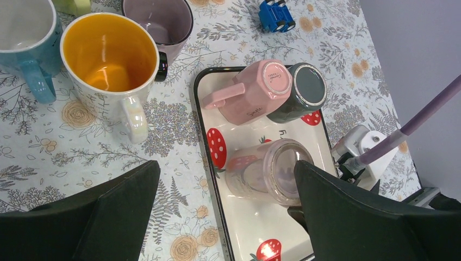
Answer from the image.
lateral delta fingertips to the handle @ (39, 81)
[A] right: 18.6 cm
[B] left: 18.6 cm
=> [B] left: 18.6 cm
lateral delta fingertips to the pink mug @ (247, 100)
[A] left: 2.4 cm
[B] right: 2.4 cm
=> [B] right: 2.4 cm
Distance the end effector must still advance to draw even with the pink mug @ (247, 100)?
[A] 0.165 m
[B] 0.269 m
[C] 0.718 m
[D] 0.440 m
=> [A] 0.165 m
